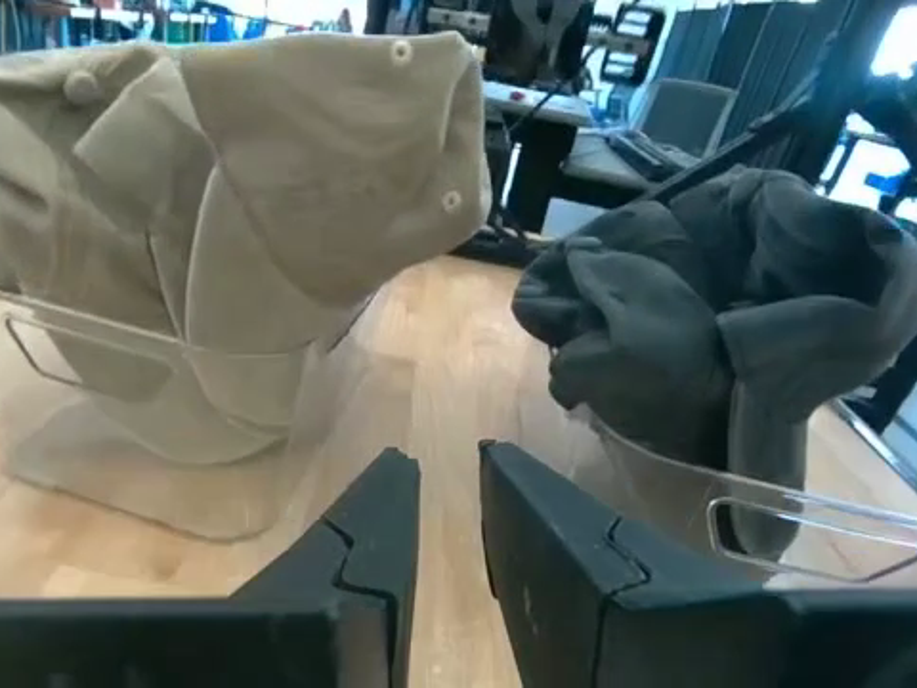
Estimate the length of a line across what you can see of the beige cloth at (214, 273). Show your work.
Physical span ≈ 14.6 cm
Edge pixels: (204, 47), (221, 413)
Span in pixels = √((221 − 204)² + (413 − 47)²) = 366 px
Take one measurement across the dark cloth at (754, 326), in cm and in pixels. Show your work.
Physical span ≈ 15.0 cm
Edge pixels: (571, 235), (867, 383)
Span in pixels = √((867 − 571)² + (383 − 235)²) = 331 px
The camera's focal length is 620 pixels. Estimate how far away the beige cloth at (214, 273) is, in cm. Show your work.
Depth = focal length × physical span ÷ span in pixels = 620 × 14.6 ÷ 366 = 24.7 cm
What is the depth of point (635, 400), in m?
0.251
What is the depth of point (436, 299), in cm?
60.4
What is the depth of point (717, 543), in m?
0.244
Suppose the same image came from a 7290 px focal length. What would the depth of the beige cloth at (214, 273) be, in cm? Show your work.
Depth = focal length × physical span ÷ span in pixels = 7290 × 14.6 ÷ 366 = 290.8 cm
